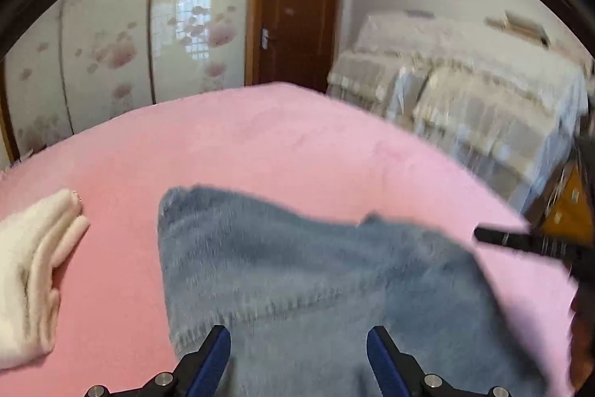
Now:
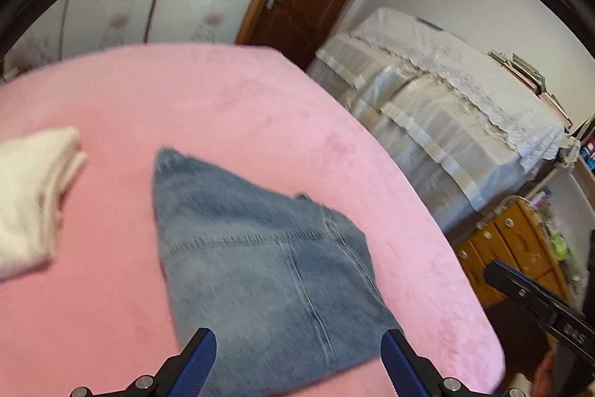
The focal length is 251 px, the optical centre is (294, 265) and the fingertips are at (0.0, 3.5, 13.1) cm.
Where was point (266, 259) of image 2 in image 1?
[352, 323]
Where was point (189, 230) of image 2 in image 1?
[208, 295]
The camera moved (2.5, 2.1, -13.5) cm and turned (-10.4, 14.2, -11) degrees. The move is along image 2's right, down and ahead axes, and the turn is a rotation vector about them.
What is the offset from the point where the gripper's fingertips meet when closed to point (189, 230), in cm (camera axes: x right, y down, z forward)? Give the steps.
Same point in image 1: (208, 295)
Lens distortion: too large to triangulate
Depth by eye ≈ 29.9 cm
Right of the camera ≈ -13.4 cm
Down from the camera ≈ -4.6 cm
Offset = (right, down, depth) − fingertips = (-13.4, -4.6, 29.9) − (0.0, 3.5, 13.1) = (-13.4, -8.1, 16.8) cm
Is that point where the fingertips would close? no
